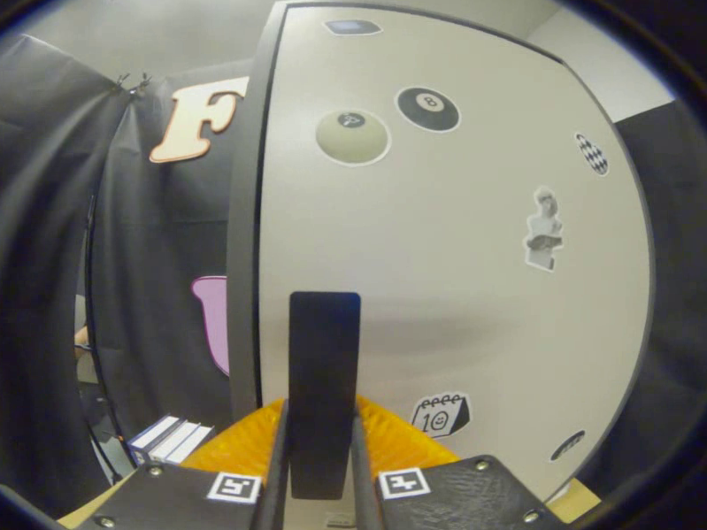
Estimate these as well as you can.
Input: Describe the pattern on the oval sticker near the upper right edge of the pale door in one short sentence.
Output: It has a black-and-white checkered pattern.
Input: Tell me which of the surface at (485, 252) and the surface at (213, 243) is more distant from the lens.
Output: The surface at (213, 243).
Input: From where this photo was taken, how far away is the surface at (304, 452) in inches? Roughly is fine.
Output: 4 inches.
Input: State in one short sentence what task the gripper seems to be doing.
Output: The gripper seems to be grasping the dark handle to open or close the door.
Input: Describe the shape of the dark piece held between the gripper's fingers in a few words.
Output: A tall, upright rectangle.
Input: Range to the white cabinet door @ (456, 290) in inches? Roughly is fine.
Output: 6 inches.
Input: From this vantage point, how far off is the surface at (406, 141) in inches? Roughly is fine.
Output: 6 inches.
